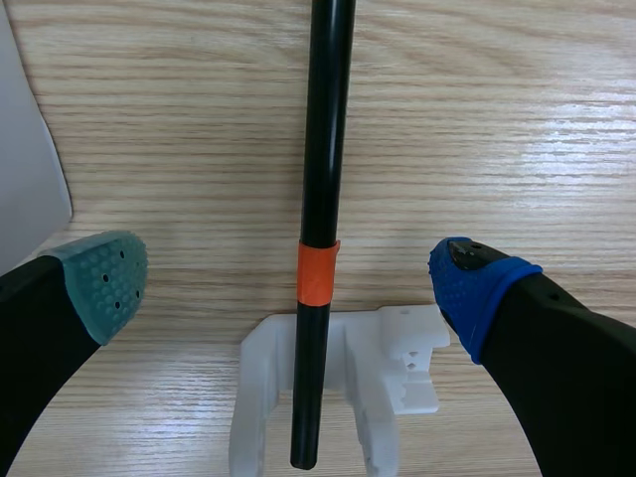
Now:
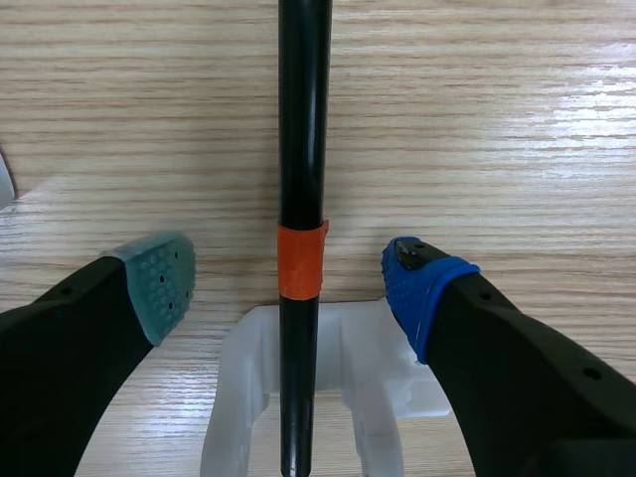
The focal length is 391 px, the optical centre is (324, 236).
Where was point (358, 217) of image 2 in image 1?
[360, 238]
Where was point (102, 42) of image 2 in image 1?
[160, 93]
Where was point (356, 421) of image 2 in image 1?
[358, 413]
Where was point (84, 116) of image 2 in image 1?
[138, 151]
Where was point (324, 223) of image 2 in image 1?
[337, 242]
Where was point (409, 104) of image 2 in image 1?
[405, 147]
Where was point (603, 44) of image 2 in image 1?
[557, 104]
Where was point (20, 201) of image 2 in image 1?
[75, 220]
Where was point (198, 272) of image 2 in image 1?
[221, 284]
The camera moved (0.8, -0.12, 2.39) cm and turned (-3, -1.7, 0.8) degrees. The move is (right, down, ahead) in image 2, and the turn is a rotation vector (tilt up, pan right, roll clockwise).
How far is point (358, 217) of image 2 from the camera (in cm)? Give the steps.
In image 1: (360, 238)
Lens distortion: small
Corrected for the turn = (360, 238) rotated by (3, 1.7, -0.8) degrees = (372, 217)
Shift in x = 372 − 358 = 14 px
Pixels from centre = 372 − 324 = 48 px
Depth = (focal length × move right − pixels from centre × move ahead) ÷ shift = (391 × 0.8 − 48 × 2.39) ÷ 14 = (312.8 − 114.72) ÷ 14 = 198.08 ÷ 14 = 14.1 cm
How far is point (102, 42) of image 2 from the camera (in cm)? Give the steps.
In image 1: (160, 93)
Lens distortion: small
Corrected for the turn = (160, 93) rotated by (3, 1.7, -0.8) degrees = (168, 73)
Shift in x = 168 − 102 = 66 px
Pixels from centre = 168 − 324 = -156 px
Depth = (focal length × move right − pixels from centre × move ahead) ÷ shift = (391 × 0.8 − (-156) × 2.39) ÷ 66 = (312.8 − (-372.84)) ÷ 66 = 685.64 ÷ 66 = 10.4 cm
